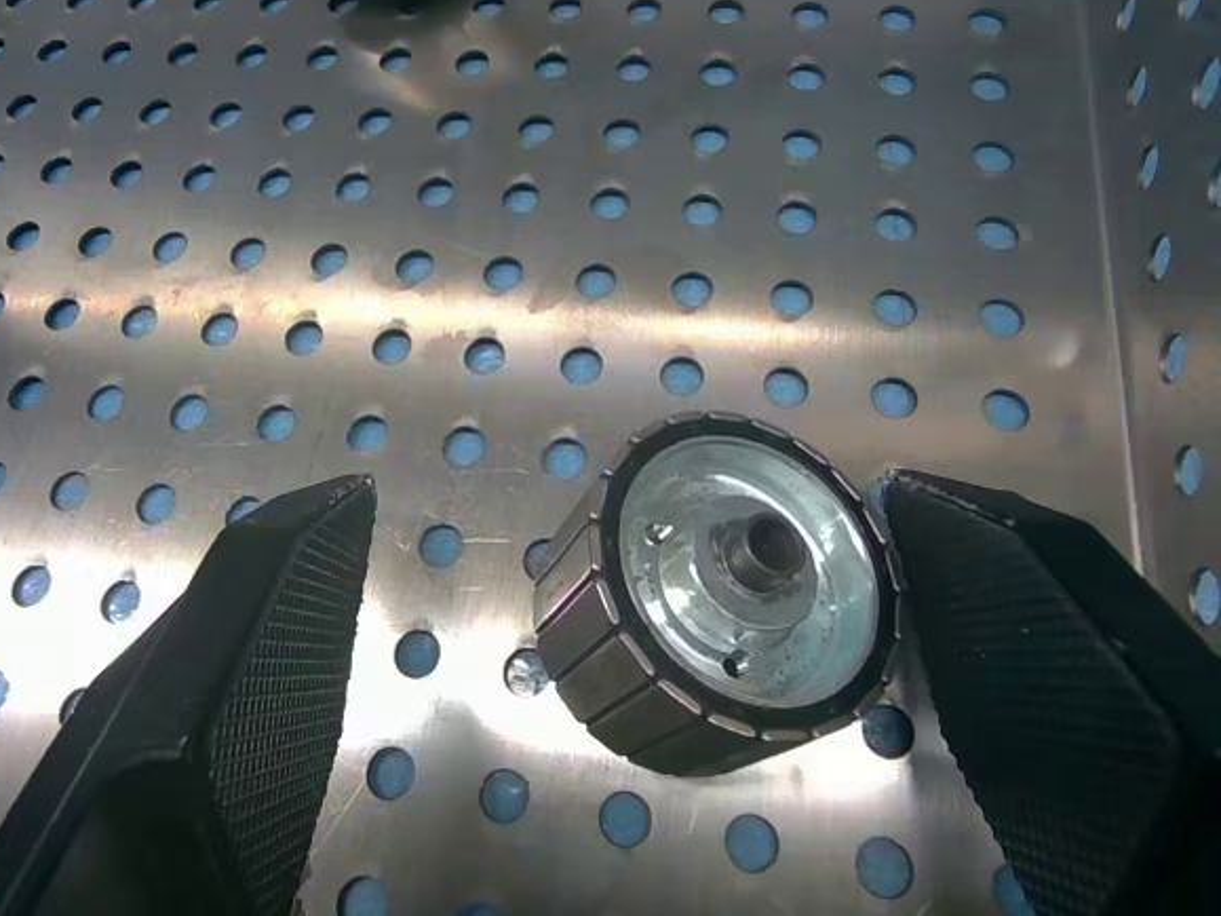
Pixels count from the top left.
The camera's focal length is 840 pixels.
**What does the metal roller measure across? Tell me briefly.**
Probably around 0.042m.

